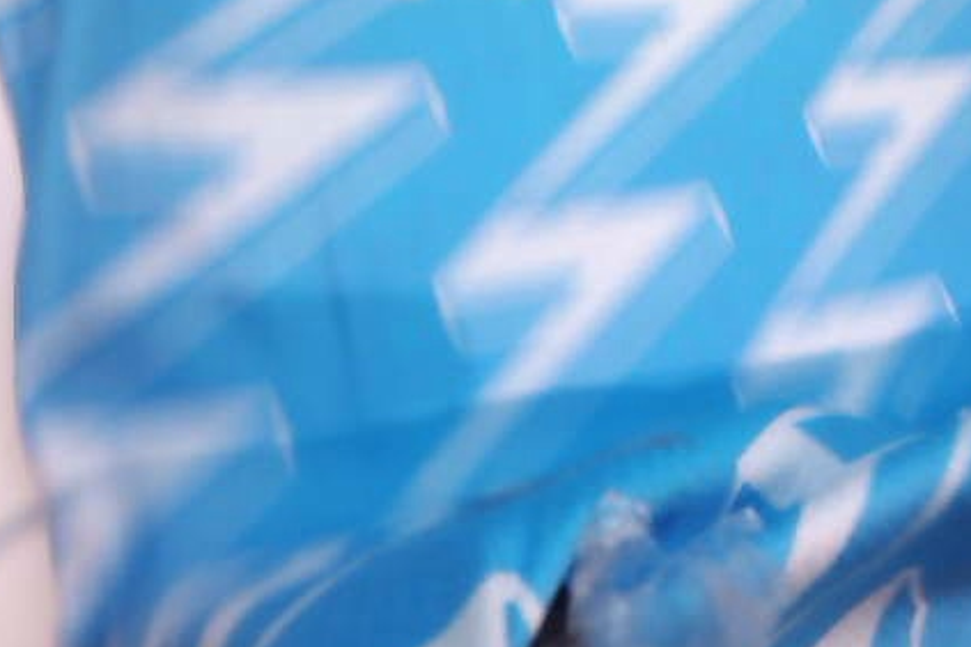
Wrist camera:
The distance between the lens and the jersey seen at (618, 102) is 31.3 centimetres.
The lateral offset of the jersey seen at (618, 102) from the gripper fingertips is 0.8 centimetres to the right.
